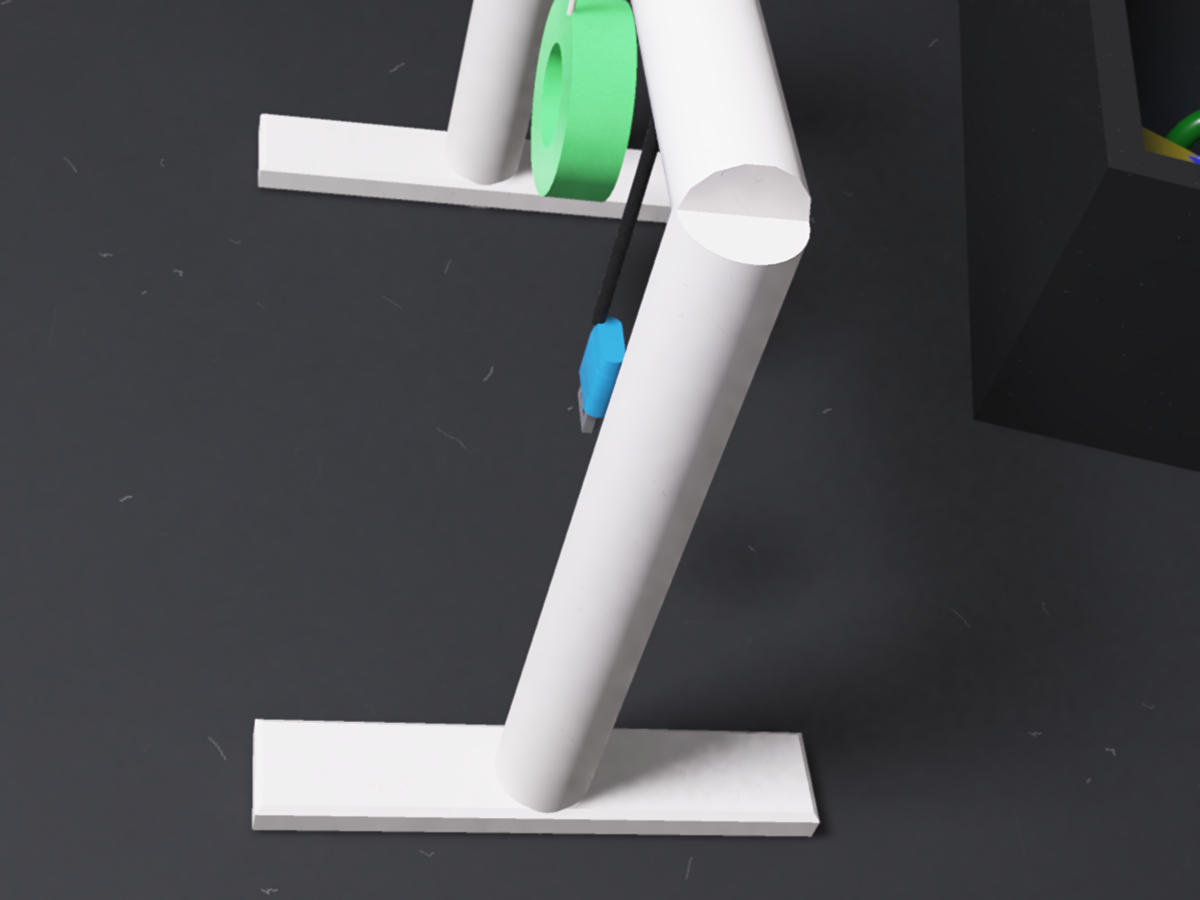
Please report the distance between the lens and pixel (753,802). (Unit: cm) Digits only. -> 55.1
Please report the distance between the lens and pixel (441,493). (Unit: cm) Digits only. -> 61.7
Please report the distance between the lens and pixel (730,349). (Unit: cm) Digits only. -> 39.9
Please report the distance between the lens and the plug near (600,372). (Unit: cm) Digits only. -> 50.2
Please report the distance between the lens and pixel (727,847). (Unit: cm) Digits only. -> 55.4
Please report the distance between the lens and pixel (1174,202). (Unit: cm) Digits only. -> 61.1
